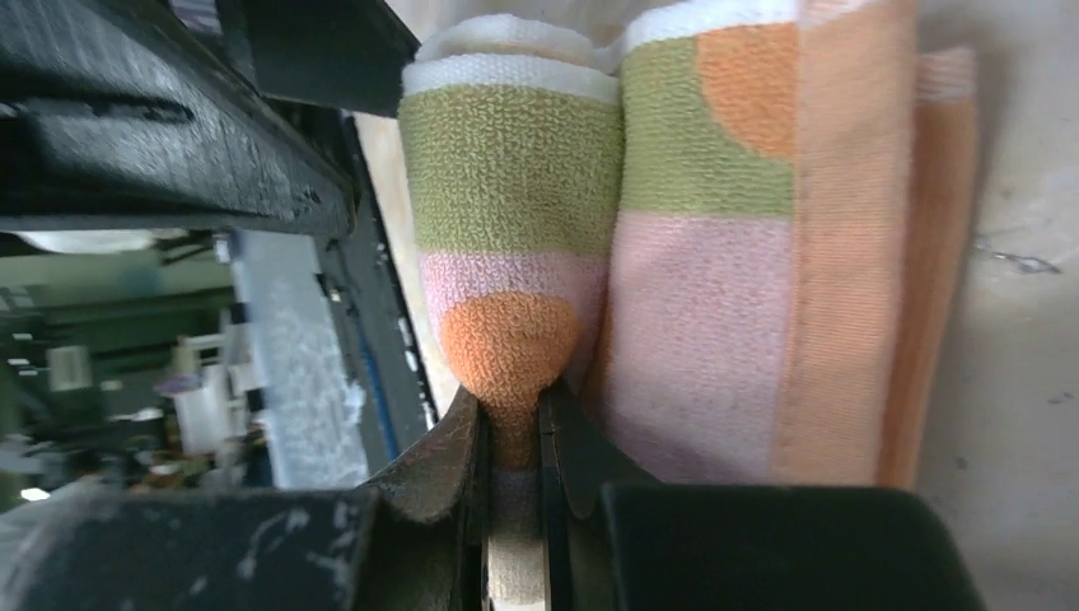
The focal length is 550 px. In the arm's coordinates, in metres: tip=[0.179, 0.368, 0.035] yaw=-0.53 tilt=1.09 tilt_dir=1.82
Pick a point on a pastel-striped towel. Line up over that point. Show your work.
Pastel-striped towel: at (510, 113)
Where the gripper would land: (525, 385)
Error right in the picture ≈ 0.024 m, after correcting for the viewing angle (in raw pixels, the point is left of the landing spot)
Error up in the picture ≈ 0.065 m
Picture right, in the arm's axes = (cos(yaw), sin(yaw)) = (cos(-0.53), sin(-0.53)) = (0.863, -0.506)
Picture up, in the arm's axes = (-sin(yaw), cos(yaw)) = (0.506, 0.863)
Move = error right × picture right + error up × picture up = 0.024 × (0.863, -0.506) + 0.065 × (0.506, 0.863) = (0.054, 0.044) m
Goal = tip + move = (0.179, 0.368) + (0.054, 0.044) = (0.233, 0.412) m
Length of the move = √(0.054² + 0.044²) = 0.070 m
Lined up already (within 0.02 m)? 0.070 ≥ 0.02, so no
